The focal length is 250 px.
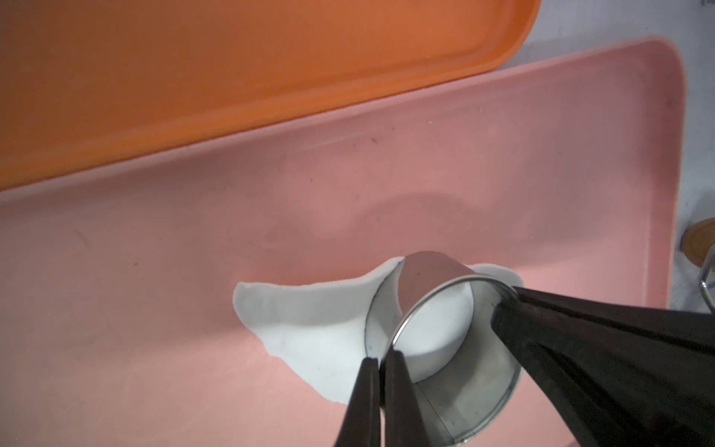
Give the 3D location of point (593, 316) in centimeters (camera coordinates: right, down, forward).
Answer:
(8.4, 3.2, 9.1)

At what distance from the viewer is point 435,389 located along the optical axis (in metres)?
0.116

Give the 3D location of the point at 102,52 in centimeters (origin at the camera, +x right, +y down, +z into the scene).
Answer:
(-7.7, -4.7, 7.4)

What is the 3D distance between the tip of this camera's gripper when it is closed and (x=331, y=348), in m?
0.024

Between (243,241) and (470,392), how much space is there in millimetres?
117

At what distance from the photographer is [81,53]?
0.238 ft

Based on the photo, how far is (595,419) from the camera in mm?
86

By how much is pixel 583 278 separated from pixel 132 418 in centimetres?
24.3

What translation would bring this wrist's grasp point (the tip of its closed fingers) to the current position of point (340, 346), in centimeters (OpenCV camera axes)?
(-1.1, 0.3, 2.0)

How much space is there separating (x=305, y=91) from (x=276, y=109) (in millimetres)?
13

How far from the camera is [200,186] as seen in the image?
0.291 feet

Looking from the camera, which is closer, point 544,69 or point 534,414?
point 544,69

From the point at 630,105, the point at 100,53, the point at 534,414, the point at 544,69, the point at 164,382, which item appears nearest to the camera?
the point at 100,53

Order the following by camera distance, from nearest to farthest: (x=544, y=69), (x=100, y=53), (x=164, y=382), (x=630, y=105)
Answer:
1. (x=100, y=53)
2. (x=164, y=382)
3. (x=544, y=69)
4. (x=630, y=105)

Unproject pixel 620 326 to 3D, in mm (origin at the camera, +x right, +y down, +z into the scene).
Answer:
(90, 34, 87)

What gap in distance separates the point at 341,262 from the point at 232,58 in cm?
8.1

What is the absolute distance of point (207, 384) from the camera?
103 mm

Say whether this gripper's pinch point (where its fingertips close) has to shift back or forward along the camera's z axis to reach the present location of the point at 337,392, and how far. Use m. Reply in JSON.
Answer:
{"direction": "forward", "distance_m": 0.026}

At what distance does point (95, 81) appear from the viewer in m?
0.075

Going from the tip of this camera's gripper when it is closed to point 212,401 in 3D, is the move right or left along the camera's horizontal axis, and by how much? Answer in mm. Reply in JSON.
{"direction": "left", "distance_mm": 64}

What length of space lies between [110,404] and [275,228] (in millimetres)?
87

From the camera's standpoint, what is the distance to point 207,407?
0.105 m

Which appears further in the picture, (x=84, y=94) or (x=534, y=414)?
(x=534, y=414)

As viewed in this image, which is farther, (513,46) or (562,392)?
(513,46)

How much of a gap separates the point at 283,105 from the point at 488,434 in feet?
0.726

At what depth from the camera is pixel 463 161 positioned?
0.391 ft

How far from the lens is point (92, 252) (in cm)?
8.3
